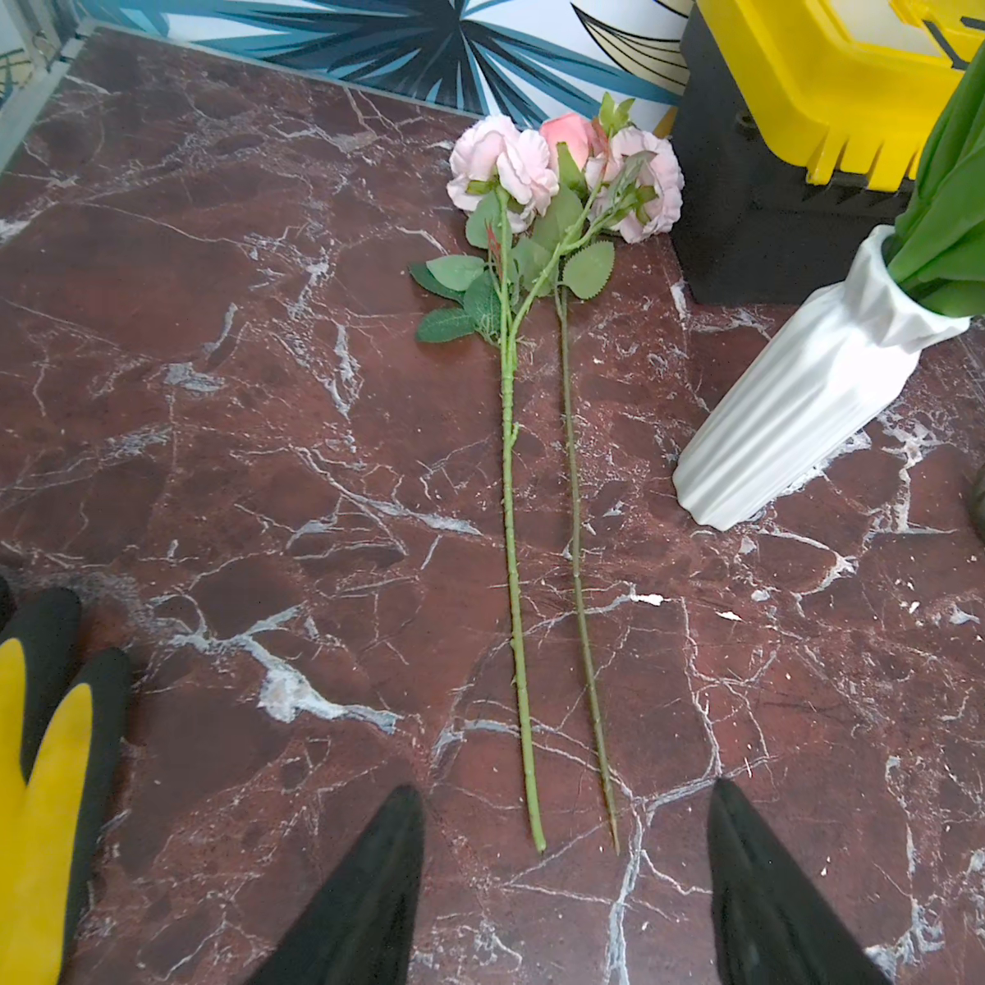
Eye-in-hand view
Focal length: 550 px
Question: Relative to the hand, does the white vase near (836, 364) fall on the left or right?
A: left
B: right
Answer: B

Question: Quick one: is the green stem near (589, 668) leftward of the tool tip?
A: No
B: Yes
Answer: A

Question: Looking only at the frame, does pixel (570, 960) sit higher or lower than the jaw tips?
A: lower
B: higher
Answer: A

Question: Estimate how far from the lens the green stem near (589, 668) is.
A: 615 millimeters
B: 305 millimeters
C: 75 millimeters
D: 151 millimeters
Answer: B

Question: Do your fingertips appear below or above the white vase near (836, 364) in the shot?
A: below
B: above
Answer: A

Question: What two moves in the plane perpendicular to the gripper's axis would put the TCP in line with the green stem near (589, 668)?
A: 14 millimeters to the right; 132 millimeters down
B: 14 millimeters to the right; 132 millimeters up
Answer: A

